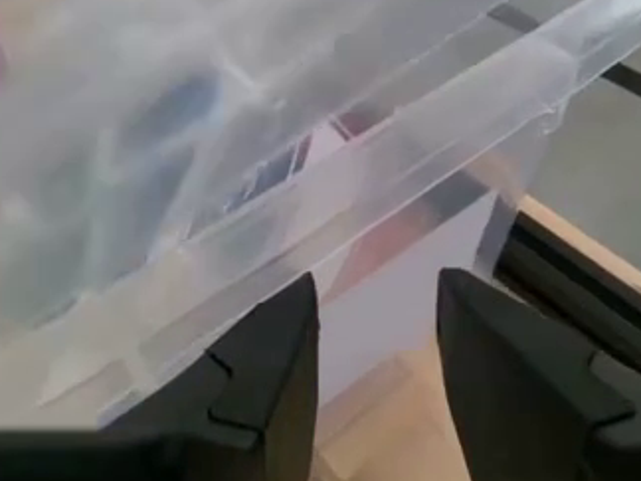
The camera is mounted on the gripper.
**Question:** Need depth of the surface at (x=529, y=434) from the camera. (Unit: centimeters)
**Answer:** 7.3 cm.

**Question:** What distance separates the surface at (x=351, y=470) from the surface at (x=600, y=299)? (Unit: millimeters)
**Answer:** 112 mm.

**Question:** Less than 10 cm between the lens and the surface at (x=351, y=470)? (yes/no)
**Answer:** No.

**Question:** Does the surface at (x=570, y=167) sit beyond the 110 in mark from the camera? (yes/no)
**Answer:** No.

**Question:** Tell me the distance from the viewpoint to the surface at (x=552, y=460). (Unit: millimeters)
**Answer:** 68 mm.

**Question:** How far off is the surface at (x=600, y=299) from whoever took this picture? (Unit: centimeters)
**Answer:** 24.5 cm.

